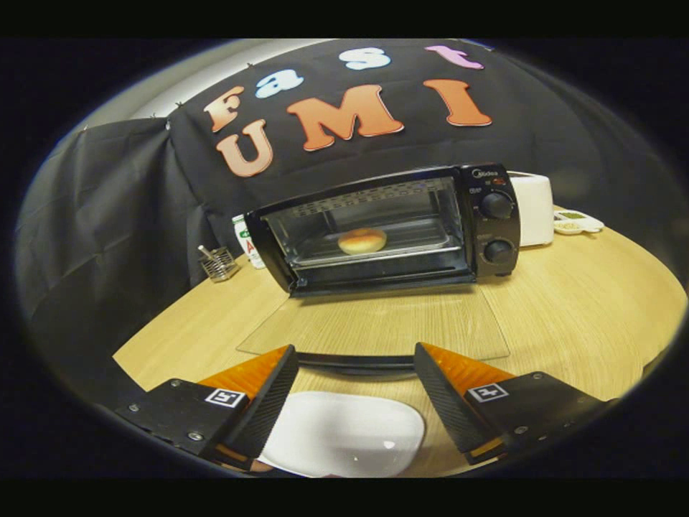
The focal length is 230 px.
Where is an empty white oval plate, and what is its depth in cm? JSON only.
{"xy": [347, 434], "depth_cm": 13.8}
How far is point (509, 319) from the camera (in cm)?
20.5
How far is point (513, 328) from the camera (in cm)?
19.2
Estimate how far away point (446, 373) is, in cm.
9.9
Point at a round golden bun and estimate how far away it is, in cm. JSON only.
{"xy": [362, 240], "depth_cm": 32.4}
